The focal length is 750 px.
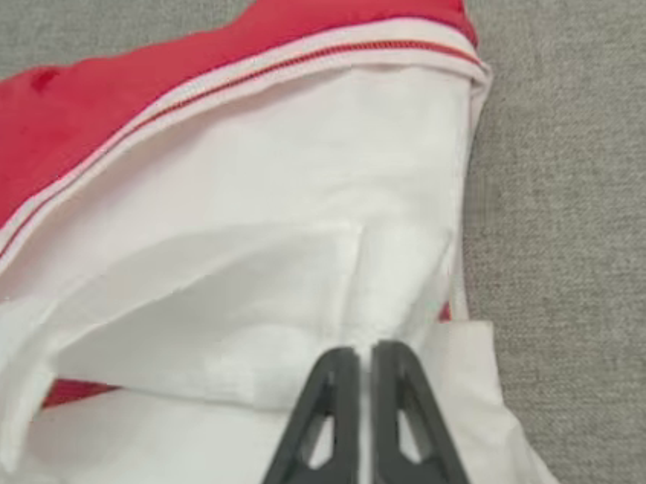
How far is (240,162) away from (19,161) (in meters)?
0.063

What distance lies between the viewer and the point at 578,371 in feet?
0.524

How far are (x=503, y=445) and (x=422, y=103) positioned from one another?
0.071 m

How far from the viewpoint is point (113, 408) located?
0.476ft

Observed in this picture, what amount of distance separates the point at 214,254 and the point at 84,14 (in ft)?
0.482

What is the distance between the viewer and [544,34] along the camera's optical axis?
21.2 centimetres

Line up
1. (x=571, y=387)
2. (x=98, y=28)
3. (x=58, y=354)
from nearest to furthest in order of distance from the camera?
(x=58, y=354)
(x=571, y=387)
(x=98, y=28)

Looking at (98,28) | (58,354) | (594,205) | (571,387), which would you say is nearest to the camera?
(58,354)

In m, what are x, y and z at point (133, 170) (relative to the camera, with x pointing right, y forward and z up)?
(-0.039, 0.160, 0.015)

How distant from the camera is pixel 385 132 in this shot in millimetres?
151

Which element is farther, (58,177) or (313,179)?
(58,177)

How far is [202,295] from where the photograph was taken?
0.447 feet

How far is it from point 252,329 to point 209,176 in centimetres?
3.5

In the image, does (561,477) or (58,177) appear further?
(58,177)

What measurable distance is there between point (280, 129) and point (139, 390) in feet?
0.194

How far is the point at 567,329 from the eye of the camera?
16.5 centimetres

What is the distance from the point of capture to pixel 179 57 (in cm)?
18.1

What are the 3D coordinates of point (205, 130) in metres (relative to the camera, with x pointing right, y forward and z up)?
(-0.025, 0.161, 0.023)

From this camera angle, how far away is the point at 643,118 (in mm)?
191

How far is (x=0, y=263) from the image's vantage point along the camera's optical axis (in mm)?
152

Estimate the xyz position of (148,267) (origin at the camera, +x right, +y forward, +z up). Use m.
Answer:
(-0.032, 0.138, -0.005)

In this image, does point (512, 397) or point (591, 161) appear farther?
point (591, 161)
